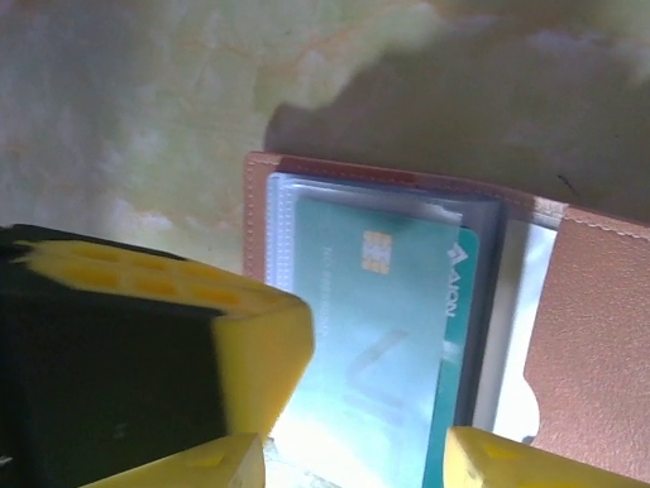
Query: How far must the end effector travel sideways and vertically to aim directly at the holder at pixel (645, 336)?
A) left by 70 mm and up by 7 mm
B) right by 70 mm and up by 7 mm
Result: B
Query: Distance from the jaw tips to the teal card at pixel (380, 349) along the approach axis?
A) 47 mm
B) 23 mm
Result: A
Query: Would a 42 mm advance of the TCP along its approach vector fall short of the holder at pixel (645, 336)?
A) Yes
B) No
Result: B
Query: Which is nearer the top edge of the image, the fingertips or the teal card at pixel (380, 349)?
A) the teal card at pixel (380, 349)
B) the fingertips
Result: A
